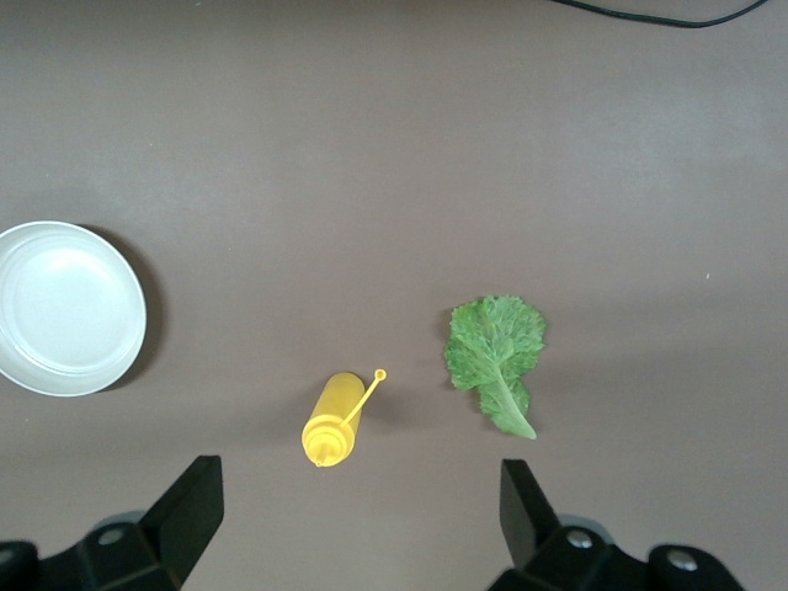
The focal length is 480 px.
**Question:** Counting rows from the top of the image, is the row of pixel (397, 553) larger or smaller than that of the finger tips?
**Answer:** larger

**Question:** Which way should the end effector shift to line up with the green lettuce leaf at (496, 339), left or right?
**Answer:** right

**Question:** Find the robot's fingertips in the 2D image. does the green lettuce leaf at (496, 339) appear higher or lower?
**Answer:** higher

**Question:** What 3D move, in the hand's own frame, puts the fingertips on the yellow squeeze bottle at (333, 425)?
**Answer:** left 0.044 m, down 0.083 m, forward 0.251 m

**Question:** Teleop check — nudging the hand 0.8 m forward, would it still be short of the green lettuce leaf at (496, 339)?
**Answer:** no

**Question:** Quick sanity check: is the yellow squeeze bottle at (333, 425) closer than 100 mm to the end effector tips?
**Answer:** no

